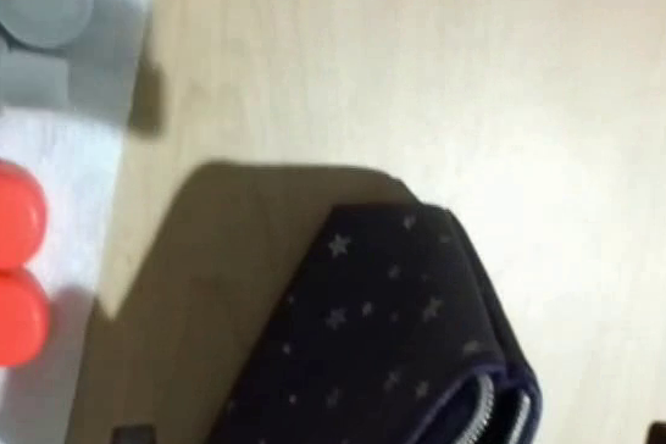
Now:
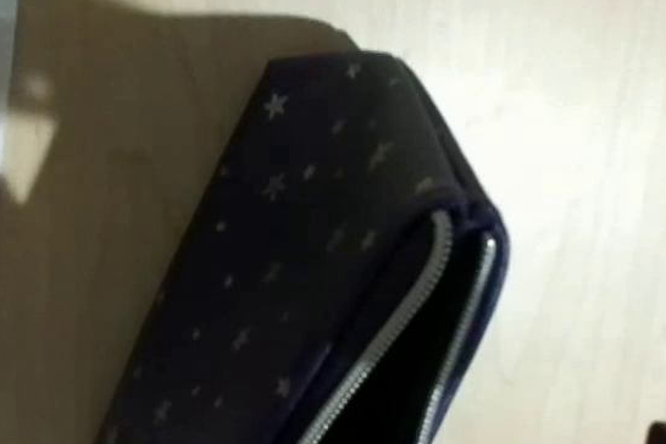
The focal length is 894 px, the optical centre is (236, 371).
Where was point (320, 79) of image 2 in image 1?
[379, 226]
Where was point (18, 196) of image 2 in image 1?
[109, 314]
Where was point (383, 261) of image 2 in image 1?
[434, 411]
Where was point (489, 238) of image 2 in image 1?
[525, 395]
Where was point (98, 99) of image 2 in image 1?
[182, 233]
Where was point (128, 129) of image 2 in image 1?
[207, 258]
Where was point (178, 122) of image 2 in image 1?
[251, 253]
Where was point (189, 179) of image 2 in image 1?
[258, 301]
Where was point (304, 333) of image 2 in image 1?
out of view
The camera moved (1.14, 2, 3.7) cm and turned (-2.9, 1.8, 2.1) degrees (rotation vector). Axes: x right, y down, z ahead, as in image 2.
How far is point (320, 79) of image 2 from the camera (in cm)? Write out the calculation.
Match in image 1: (379, 226)
Lens distortion: small
With the camera's turn undone = (379, 226) rotated by (2.9, -1.8, -2.1) degrees = (345, 175)
Disparity in y = 175 − 79 = 96 px
Pixels from centre = 175 − 371 = -196 px
Depth = (focal length × move down − pixels from centre × move ahead) / disparity = (894 × 2 − (-196) × 3.7) / 96 = (1788 − (-725.2)) / 96 = 2513.2 / 96 = 26.2 cm
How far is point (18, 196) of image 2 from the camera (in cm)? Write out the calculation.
Match in image 1: (109, 314)
Lens distortion: small
With the camera's turn undone = (109, 314) rotated by (2.9, -1.8, -2.1) degrees = (77, 273)
Disparity in y = 273 − 196 = 77 px
Pixels from centre = 273 − 371 = -98 px
Depth = (focal length × move down − pixels from centre × move ahead) / disparity = (894 × 2 − (-98) × 3.7) / 77 = (1788 − (-362.6)) / 77 = 2150.6 / 77 = 27.9 cm
